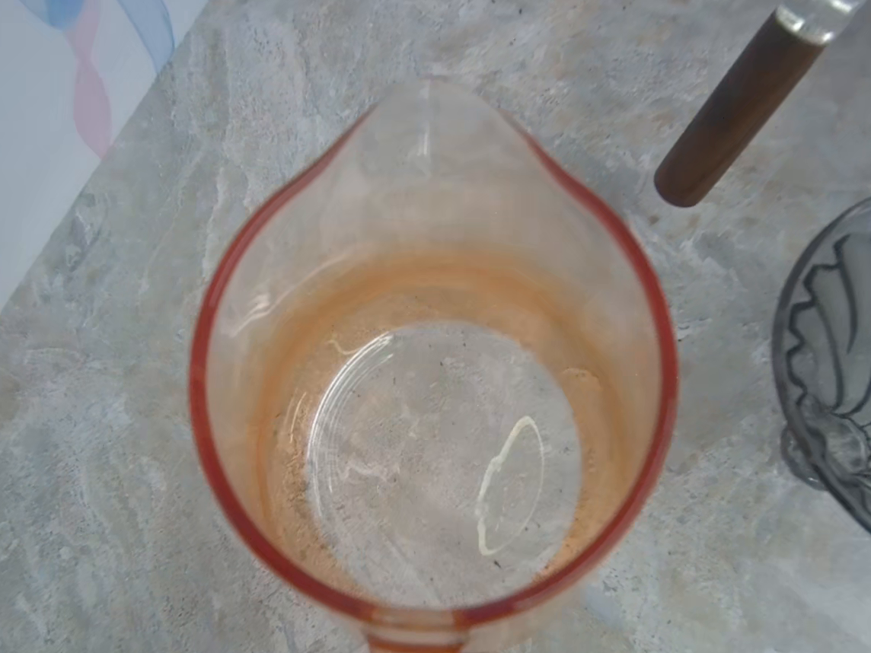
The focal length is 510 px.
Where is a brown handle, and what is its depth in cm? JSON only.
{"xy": [778, 56], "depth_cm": 16.7}
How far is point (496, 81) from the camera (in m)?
0.29
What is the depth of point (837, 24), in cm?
16.0
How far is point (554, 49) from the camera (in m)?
0.28
